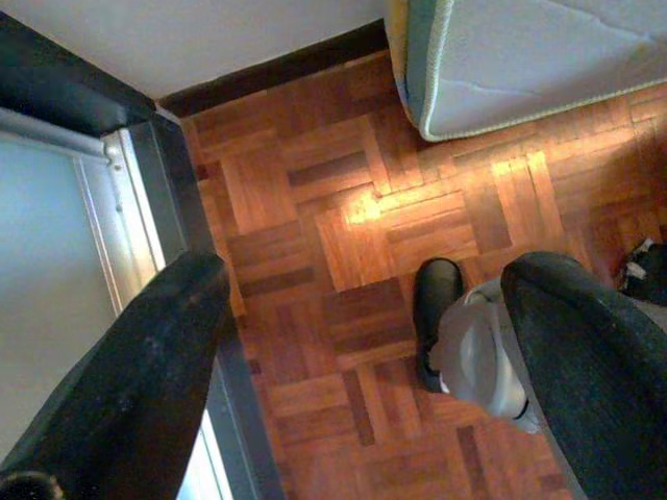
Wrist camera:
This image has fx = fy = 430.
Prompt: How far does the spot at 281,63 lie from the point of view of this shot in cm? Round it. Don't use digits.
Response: Fifty-nine centimetres.

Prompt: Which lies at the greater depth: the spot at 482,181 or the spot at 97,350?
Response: The spot at 482,181.

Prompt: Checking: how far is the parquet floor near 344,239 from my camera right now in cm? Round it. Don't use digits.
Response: Sixty-five centimetres.

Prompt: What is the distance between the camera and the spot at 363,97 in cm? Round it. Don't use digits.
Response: Sixty-three centimetres.

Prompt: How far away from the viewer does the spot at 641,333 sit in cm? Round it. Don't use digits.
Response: Six centimetres.

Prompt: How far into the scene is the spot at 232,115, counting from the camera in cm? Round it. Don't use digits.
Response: Sixty-six centimetres.

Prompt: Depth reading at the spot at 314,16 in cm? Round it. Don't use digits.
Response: Fifty centimetres.

